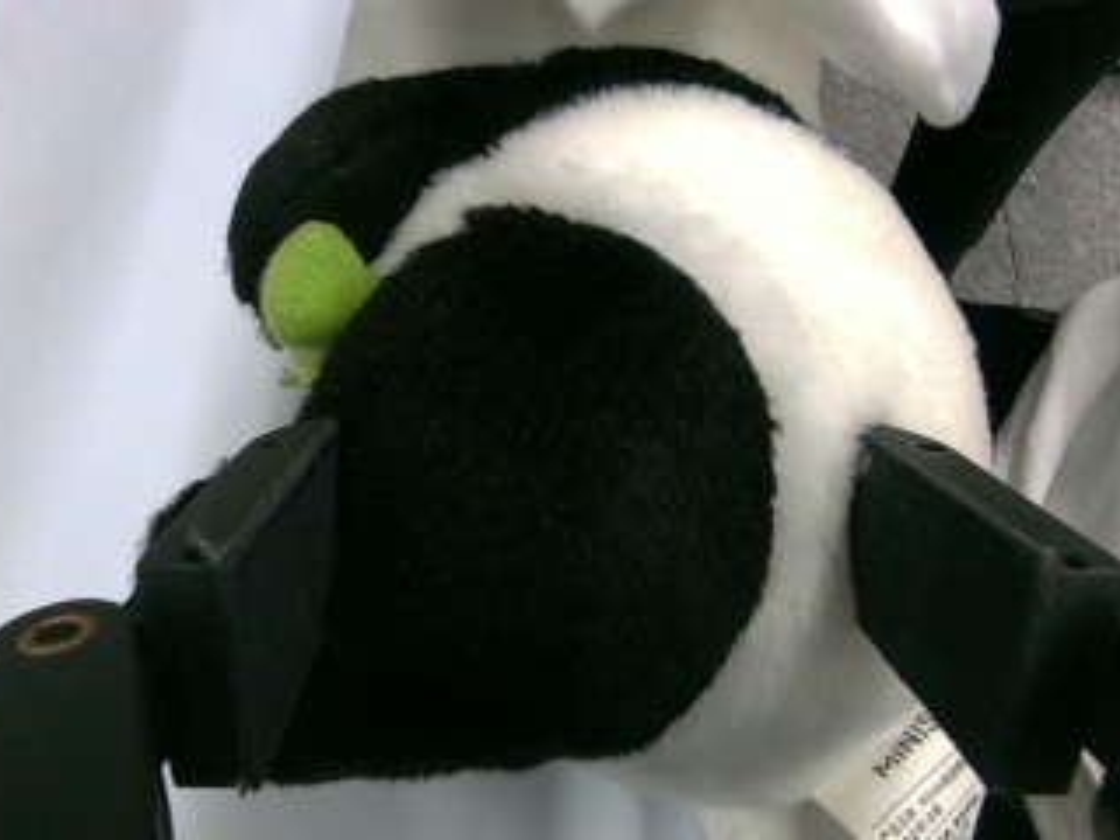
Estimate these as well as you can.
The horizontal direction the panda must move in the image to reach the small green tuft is left.
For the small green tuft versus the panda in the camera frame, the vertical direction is up.
